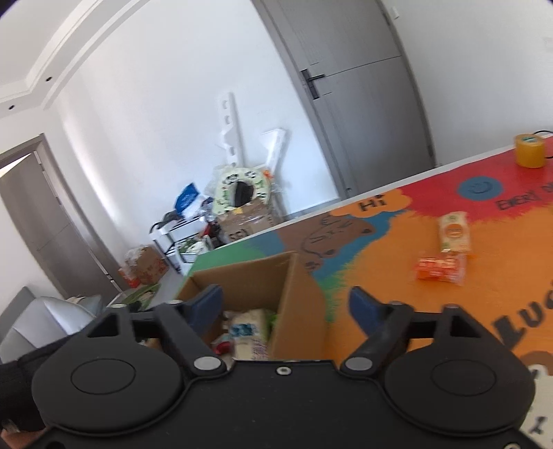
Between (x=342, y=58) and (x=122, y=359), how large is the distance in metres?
1.899

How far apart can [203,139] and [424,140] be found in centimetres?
169.1

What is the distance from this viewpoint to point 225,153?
6.050 ft

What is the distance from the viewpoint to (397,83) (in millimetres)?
1497

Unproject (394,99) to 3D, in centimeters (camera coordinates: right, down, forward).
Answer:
(79.2, -91.7, 156.2)

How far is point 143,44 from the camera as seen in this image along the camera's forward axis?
1423mm

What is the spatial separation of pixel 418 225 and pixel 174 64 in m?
1.976

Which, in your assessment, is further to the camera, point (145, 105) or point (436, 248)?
point (145, 105)

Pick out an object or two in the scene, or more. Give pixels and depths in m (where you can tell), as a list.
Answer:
- box [297, 294]: 0.225 m
- pale yellow packet [453, 231]: 0.284 m
- orange packet [441, 269]: 0.252 m
- yellow tape roll [529, 150]

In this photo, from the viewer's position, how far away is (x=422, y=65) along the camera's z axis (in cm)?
122.7

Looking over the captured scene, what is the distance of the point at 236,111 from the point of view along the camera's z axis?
5.558 feet

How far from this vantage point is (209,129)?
177.3 centimetres

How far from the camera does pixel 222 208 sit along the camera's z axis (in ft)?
5.614

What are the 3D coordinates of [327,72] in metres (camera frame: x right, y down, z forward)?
(0.295, -1.067, 1.518)

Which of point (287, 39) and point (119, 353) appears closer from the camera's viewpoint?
point (119, 353)

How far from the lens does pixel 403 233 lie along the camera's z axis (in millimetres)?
365

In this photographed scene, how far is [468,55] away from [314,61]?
1.037 meters

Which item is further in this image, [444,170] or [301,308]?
[444,170]
